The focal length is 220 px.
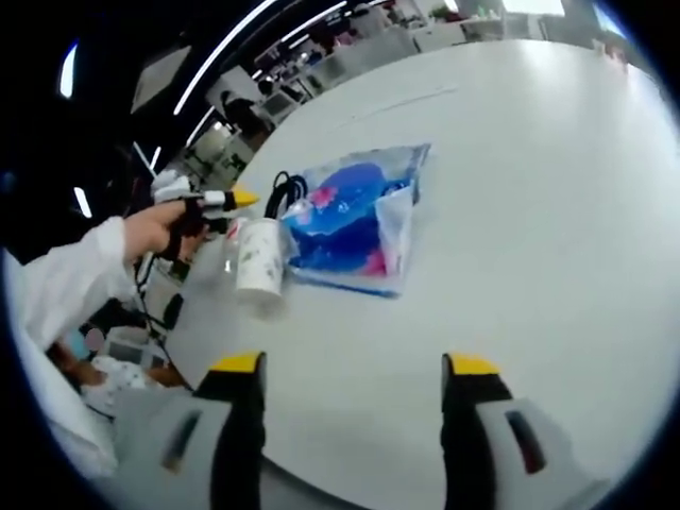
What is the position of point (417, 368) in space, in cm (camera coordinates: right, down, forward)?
(4.7, 7.7, 13.7)

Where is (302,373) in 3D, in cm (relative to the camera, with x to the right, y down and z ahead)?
(-4.3, 10.6, 18.3)

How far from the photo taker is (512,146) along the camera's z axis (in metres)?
0.177

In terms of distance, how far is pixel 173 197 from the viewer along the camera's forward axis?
261 millimetres

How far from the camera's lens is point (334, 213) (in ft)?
0.758

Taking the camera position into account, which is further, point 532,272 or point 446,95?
point 446,95

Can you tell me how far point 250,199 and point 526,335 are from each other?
38.5cm

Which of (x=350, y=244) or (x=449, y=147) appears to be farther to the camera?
(x=449, y=147)

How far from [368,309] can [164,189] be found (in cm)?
35.5

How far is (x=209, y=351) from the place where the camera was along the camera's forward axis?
285 millimetres

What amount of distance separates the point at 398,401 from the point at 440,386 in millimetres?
31

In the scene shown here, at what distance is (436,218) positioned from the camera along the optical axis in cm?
19.2

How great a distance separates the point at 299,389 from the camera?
6.89 inches

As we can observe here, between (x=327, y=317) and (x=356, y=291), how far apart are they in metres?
0.036

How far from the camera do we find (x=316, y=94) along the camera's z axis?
10.119ft

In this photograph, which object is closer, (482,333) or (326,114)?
(482,333)

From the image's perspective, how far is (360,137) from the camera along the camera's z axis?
35.8 centimetres
